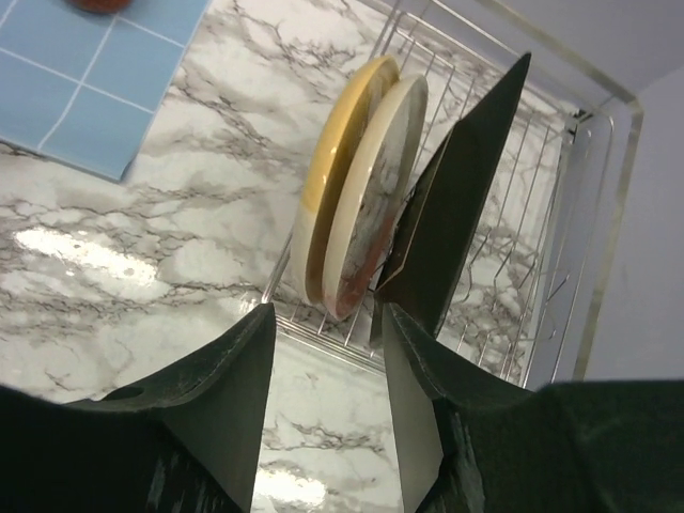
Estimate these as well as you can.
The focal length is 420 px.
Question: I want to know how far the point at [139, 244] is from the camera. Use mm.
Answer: 400 millimeters

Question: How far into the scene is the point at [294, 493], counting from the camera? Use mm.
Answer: 407 millimeters

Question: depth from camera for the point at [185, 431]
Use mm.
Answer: 68 millimeters

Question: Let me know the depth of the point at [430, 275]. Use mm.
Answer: 250 millimeters

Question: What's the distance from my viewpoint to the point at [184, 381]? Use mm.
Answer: 83 millimeters

